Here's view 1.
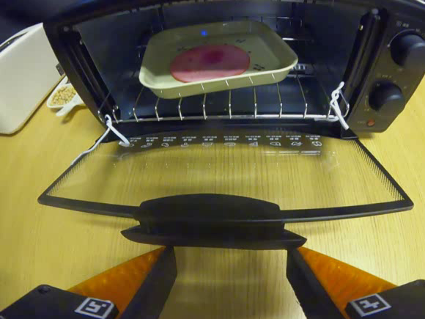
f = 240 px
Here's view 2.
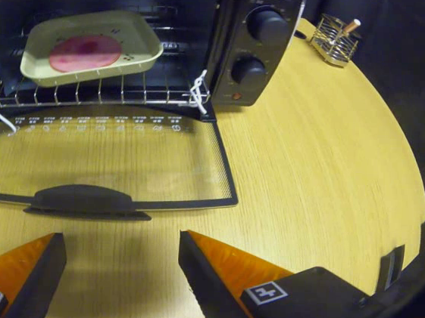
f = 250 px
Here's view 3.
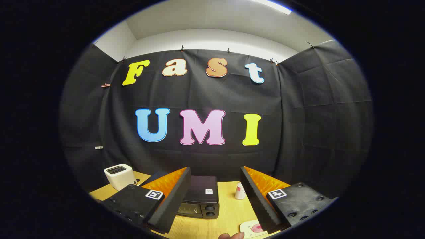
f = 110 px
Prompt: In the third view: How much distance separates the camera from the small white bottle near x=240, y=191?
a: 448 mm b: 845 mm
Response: a: 448 mm

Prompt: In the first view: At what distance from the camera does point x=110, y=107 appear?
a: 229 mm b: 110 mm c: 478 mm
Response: a: 229 mm

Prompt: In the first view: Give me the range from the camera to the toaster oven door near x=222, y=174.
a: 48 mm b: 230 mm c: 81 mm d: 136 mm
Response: b: 230 mm

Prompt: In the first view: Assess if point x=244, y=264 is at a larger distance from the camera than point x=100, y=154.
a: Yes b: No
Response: b: No

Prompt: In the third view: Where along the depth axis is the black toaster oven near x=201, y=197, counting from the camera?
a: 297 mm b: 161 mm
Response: a: 297 mm

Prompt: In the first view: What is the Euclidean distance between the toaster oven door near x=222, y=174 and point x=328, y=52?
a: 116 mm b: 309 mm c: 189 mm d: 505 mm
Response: c: 189 mm

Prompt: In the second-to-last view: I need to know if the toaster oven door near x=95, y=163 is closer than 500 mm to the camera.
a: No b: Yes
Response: b: Yes

